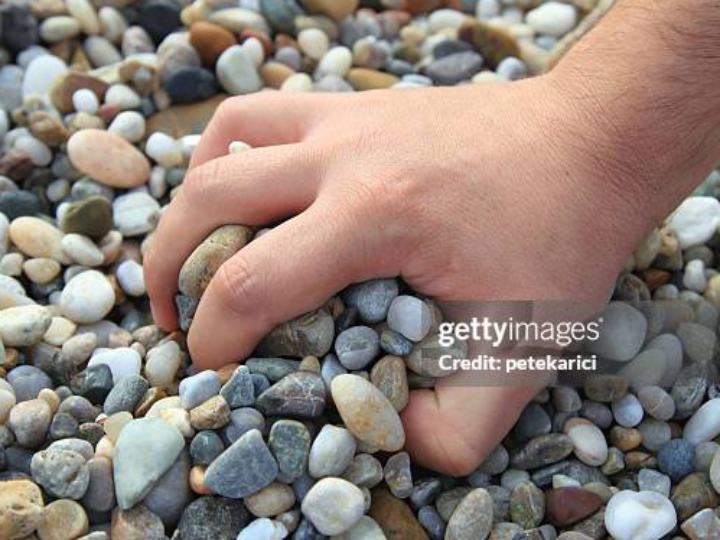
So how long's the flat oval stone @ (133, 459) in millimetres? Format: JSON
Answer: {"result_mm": 25}
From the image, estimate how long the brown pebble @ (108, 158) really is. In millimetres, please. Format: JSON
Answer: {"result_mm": 30}
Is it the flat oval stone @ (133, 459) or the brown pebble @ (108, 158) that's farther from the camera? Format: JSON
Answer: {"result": "brown pebble"}
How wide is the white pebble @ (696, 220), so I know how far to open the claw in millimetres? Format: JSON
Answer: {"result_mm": 18}
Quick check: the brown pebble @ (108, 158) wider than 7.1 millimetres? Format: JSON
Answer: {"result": true}
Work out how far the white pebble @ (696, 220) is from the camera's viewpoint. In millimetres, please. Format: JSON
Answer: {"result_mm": 480}
